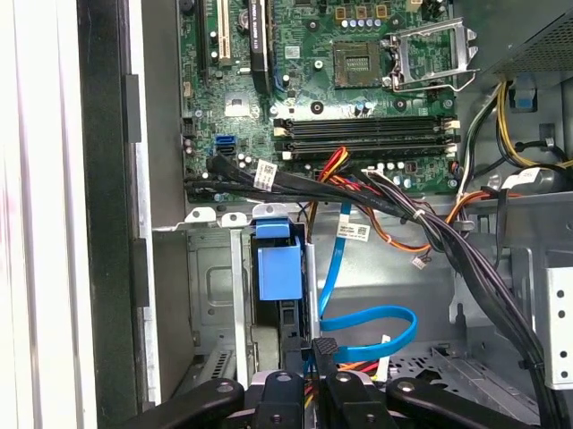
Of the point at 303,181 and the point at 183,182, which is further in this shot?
the point at 183,182

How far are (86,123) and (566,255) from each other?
0.859 feet

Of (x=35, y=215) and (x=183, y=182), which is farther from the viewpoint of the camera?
(x=35, y=215)

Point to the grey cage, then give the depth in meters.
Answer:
[209,295], 0.327 meters

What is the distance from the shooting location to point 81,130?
0.516 feet

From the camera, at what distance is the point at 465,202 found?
295 millimetres

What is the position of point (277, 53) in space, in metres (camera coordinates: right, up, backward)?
(-0.006, 0.148, -0.316)

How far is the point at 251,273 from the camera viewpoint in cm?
18.0

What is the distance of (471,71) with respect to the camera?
0.963ft

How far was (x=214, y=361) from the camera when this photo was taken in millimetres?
302

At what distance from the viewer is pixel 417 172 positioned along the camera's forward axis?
316 mm

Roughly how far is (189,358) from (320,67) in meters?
0.28

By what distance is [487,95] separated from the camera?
324 millimetres

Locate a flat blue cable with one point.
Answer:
[359,317]

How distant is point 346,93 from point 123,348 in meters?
0.27

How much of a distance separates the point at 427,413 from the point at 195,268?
0.26 m

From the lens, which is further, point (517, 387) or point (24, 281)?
point (24, 281)

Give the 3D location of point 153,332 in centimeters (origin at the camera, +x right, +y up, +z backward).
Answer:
(-6.1, -5.3, -16.4)

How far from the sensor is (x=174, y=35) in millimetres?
304
